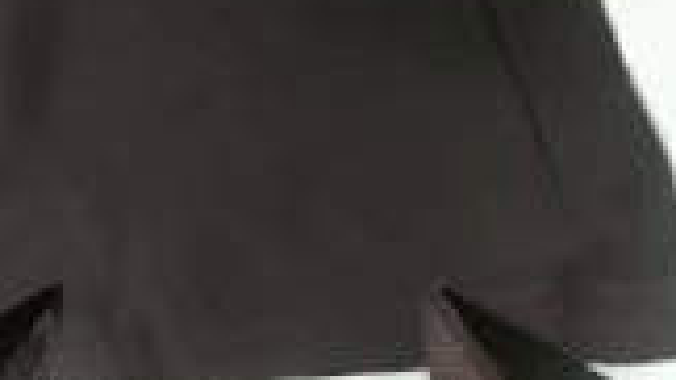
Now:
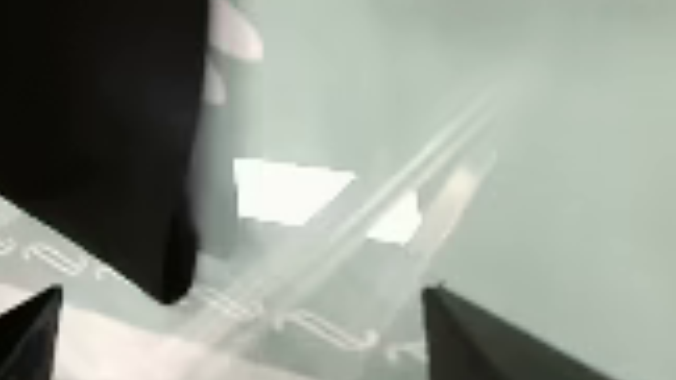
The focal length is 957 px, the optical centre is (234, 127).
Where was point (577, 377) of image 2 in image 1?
on the gripper
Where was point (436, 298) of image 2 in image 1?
on the gripper
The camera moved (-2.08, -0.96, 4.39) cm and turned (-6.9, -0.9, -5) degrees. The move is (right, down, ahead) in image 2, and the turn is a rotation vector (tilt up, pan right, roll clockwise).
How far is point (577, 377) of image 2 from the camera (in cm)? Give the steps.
Match in image 1: it moves with the camera, so can't triangulate
Depth by eye ≈ 14.8 cm
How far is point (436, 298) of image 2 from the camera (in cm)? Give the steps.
Match in image 1: it moves with the camera, so can't triangulate
Depth by eye ≈ 18.8 cm
